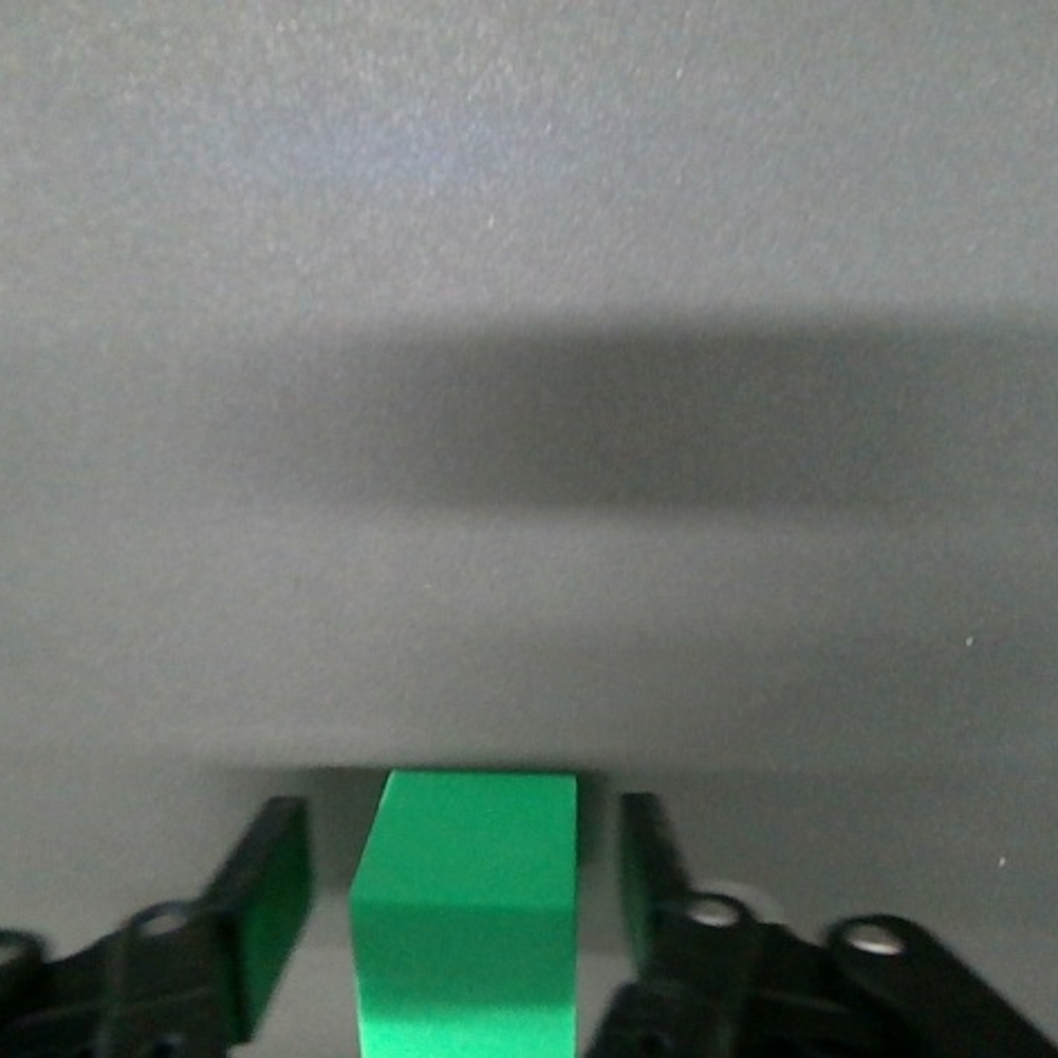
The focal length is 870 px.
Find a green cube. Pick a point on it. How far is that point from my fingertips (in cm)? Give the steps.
Where the fingertips would meet: pixel (465, 876), depth: about 16.4 cm
Green cube: pixel (465, 953), depth: about 12.8 cm
Forward = object depth - fingertip depth = 12.8 - 16.4 = -3.6 cm
Right of the fingertips: about 0.2 cm
Down from the fingertips: about -0.2 cm
Straight-line distance = sqrt(forward^2 + right^2 + down^2) = sqrt((-3.6)^2 + 0.2^2 + (-0.2)^2) = 3.6 cm
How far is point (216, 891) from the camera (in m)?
0.125
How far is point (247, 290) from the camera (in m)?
0.132
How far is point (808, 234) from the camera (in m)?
0.125
